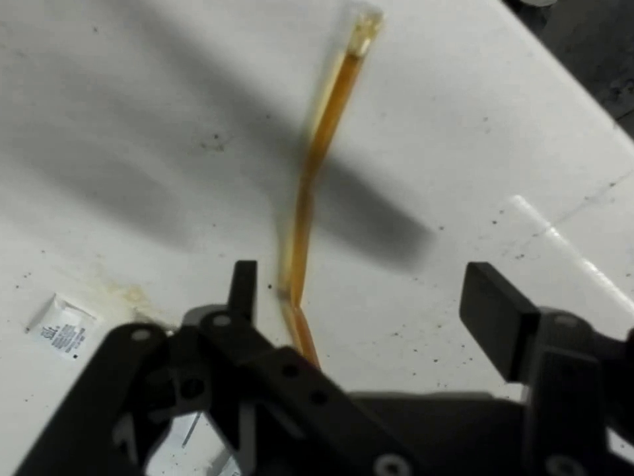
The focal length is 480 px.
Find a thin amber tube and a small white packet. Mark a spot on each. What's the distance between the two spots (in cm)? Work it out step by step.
Thin amber tube: at (367, 24), depth ≈ 13.9 cm
Small white packet: at (59, 329), depth ≈ 22.5 cm
Difference in the image plane ≈ 16.3 cm
Depth difference = 22.5 − 13.9 = 8.6 cm
Total distance = √(difference in the image plane² + depth difference²) = √(16.3² + 8.6²) = 18.4 cm
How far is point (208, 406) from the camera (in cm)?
11.9
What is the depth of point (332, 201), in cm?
17.1
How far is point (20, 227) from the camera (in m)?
0.199
